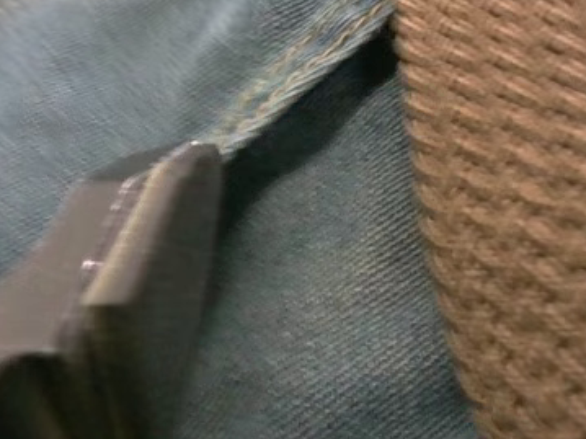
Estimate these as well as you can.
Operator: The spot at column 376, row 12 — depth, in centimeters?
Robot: 9.9 cm, roughly.
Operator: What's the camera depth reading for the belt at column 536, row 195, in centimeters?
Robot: About 7.0 cm from the camera.
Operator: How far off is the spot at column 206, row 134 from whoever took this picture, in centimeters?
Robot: Around 10.5 cm.
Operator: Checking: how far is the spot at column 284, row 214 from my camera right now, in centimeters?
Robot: Roughly 11.0 cm.
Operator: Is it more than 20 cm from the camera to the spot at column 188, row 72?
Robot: no
